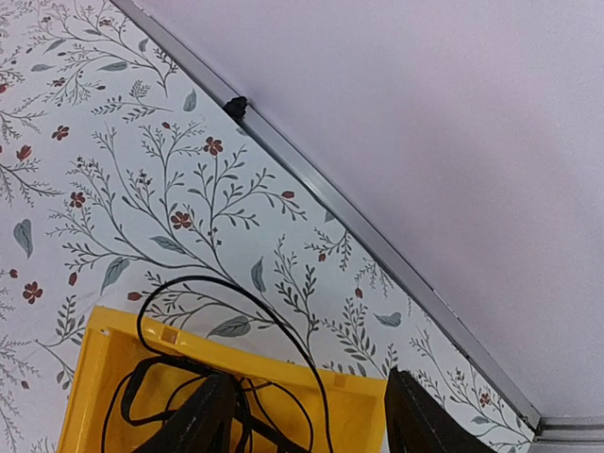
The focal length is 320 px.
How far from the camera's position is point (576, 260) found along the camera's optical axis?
178 mm

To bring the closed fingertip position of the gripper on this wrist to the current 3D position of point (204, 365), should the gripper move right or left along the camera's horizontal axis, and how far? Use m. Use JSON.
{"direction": "left", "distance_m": 0.059}

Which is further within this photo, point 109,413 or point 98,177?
point 98,177

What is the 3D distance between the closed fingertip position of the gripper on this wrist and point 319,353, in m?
0.149

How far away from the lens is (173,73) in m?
0.288

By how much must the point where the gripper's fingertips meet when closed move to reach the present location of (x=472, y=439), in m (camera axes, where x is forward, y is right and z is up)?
(-0.041, 0.036, 0.005)

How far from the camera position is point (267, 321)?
23.1cm

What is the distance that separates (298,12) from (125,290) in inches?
9.66

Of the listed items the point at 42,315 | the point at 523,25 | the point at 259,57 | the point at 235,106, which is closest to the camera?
the point at 523,25

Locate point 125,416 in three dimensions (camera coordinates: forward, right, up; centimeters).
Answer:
(13.3, -9.5, -10.3)

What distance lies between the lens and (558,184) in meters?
0.163

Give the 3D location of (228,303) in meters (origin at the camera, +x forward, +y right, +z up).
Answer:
(0.226, -0.055, -0.058)

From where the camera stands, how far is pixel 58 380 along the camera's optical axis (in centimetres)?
16.0

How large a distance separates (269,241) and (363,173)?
0.104 m

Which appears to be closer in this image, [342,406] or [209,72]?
[342,406]

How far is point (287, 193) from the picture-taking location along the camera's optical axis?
27.8 centimetres

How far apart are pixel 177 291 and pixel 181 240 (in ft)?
0.128

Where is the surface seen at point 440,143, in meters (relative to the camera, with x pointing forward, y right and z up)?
(0.212, 0.098, 0.058)

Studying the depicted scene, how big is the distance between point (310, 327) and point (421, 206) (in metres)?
0.135

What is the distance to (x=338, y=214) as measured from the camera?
0.297 metres

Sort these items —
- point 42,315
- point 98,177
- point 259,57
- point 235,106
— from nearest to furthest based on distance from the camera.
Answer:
point 42,315, point 98,177, point 259,57, point 235,106

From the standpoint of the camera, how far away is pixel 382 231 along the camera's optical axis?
313mm

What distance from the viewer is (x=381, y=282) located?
27.6cm

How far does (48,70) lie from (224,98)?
0.669ft

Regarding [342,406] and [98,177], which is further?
[98,177]

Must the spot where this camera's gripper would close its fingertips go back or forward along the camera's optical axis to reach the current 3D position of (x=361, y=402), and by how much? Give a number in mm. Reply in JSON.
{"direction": "forward", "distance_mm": 63}

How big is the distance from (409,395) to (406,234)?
232mm
